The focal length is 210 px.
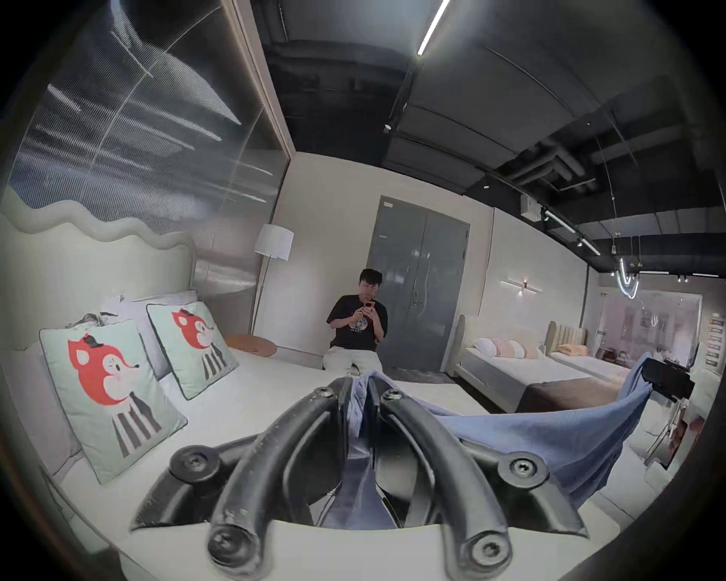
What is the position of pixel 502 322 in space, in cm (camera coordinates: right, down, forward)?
(224.3, 51.5, 300.1)

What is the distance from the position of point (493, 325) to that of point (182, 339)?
3.602 meters

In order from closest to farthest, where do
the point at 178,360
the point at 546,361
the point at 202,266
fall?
the point at 178,360 → the point at 202,266 → the point at 546,361

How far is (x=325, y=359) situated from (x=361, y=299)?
622mm

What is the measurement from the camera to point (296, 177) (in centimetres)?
269.6

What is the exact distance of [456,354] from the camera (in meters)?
2.912

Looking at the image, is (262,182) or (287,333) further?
(287,333)

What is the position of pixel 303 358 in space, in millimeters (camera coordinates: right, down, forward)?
(-757, 860, 2582)

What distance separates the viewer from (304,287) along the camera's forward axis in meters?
2.754

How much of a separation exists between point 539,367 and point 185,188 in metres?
4.005

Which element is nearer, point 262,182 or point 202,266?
point 202,266

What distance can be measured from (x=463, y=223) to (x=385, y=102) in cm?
221.7

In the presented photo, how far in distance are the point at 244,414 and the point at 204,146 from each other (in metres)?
1.578

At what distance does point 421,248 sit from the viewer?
2.949 meters

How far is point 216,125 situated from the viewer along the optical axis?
964 millimetres

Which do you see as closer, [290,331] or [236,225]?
[236,225]

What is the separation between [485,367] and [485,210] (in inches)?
96.39

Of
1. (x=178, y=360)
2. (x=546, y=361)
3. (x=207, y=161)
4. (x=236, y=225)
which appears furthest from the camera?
(x=546, y=361)

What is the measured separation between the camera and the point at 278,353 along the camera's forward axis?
251.4cm

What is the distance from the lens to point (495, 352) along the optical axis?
248.9 cm

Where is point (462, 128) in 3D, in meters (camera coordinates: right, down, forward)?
(0.984, -1.619, 1.601)

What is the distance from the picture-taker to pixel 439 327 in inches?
119.91

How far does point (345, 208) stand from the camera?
2793mm
